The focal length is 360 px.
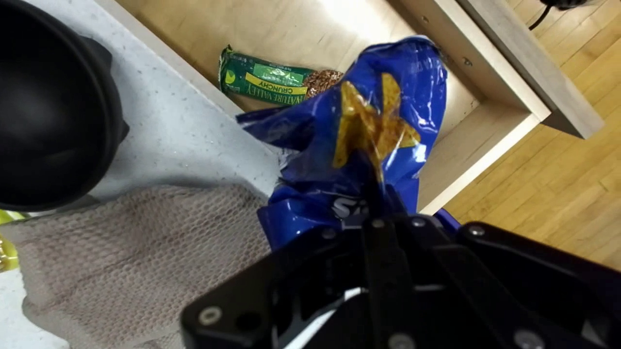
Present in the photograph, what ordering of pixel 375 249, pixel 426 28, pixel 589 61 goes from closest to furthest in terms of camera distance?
pixel 375 249, pixel 426 28, pixel 589 61

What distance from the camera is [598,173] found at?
1200 mm

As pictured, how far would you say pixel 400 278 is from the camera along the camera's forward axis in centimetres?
9.3

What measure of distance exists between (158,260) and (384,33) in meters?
0.315

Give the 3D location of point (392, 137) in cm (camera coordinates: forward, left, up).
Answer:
(14.7, -3.3, 1.5)

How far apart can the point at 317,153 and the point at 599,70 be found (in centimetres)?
114.9

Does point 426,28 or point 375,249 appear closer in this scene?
point 375,249

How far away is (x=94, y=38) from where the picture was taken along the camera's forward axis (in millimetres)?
245

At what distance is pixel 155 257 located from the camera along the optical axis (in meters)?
0.250

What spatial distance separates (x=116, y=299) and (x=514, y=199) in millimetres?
1290

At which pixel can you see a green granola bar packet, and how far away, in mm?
[271,80], 382 mm

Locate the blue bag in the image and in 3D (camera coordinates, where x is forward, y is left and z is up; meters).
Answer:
(320,160), at (0.152, -0.003, 0.006)

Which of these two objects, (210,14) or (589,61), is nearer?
(210,14)

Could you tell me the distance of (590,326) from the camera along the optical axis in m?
0.092

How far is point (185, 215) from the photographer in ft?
0.801

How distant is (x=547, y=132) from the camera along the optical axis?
1.153 metres

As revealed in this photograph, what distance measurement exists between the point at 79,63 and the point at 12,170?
0.107 meters

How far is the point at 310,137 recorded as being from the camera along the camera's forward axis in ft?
0.494

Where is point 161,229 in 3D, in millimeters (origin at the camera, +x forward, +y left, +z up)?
(245, 104, -38)
